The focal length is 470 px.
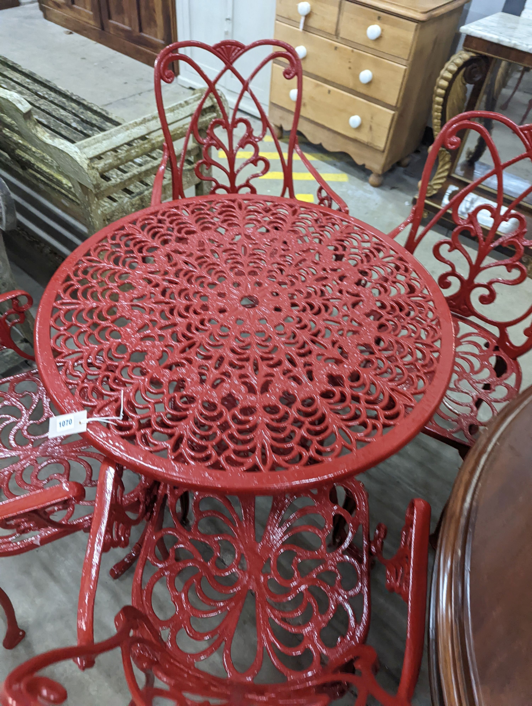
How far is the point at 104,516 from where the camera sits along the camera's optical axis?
87cm

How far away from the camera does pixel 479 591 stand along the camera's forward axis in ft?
2.03

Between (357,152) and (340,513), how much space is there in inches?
93.9

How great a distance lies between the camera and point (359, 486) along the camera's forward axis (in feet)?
3.68

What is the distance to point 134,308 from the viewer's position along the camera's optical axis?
3.82 feet

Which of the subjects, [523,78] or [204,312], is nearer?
[204,312]

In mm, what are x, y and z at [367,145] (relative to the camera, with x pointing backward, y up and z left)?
(-2734, 1208, -592)

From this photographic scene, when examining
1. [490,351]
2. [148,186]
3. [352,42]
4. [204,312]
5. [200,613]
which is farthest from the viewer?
[352,42]

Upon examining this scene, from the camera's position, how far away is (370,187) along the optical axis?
9.53 feet

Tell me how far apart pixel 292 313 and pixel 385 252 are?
0.38 m

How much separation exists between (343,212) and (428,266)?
1.11 m

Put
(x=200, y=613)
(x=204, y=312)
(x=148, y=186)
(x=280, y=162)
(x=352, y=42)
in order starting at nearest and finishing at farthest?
1. (x=200, y=613)
2. (x=204, y=312)
3. (x=148, y=186)
4. (x=352, y=42)
5. (x=280, y=162)

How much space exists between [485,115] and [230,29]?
2.57m

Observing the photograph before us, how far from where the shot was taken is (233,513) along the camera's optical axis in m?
1.00

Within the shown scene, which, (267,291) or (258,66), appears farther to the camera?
(258,66)

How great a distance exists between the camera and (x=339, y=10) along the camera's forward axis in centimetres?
242

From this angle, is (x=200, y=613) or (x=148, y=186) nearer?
(x=200, y=613)

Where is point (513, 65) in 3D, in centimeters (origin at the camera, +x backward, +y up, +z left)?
(-209, 128, -110)

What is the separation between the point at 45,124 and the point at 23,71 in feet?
2.51

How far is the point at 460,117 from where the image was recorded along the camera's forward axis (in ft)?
4.38

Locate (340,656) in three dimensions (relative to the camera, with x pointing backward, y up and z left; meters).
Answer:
(-0.87, -0.56, -0.14)

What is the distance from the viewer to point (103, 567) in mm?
1383

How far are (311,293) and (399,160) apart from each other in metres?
2.23
